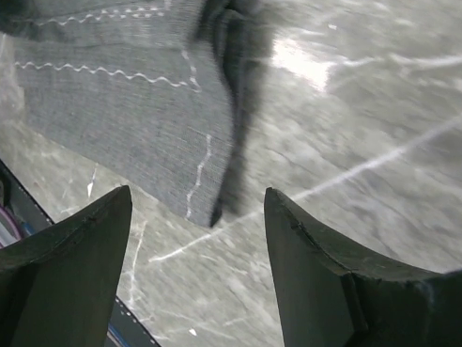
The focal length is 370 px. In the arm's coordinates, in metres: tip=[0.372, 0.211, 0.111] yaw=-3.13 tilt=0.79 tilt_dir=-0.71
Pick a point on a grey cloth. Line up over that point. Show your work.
Grey cloth: at (130, 42)
Going straight down, the gripper lands at: (299, 133)
Error right in the image ~ -0.119 m
Error up in the image ~ 0.046 m
Image right, in the arm's axes = (cos(yaw), sin(yaw)) = (cos(-3.13), sin(-3.13)) = (-1.000, -0.012)
Image up, in the arm's axes = (-sin(yaw), cos(yaw)) = (0.012, -1.000)
Move = error right * image right + error up * image up = -0.119 * (-1.000, -0.012) + 0.046 * (0.012, -1.000) = (0.120, -0.045) m
Target = tip + move = (0.372, 0.211) + (0.120, -0.045) = (0.492, 0.166) m
Distance to move = sqrt(0.120**2 + (-0.045)**2) = 0.128 m
Lined up before moving (within 0.02 m)? 0.128 >= 0.02, so no
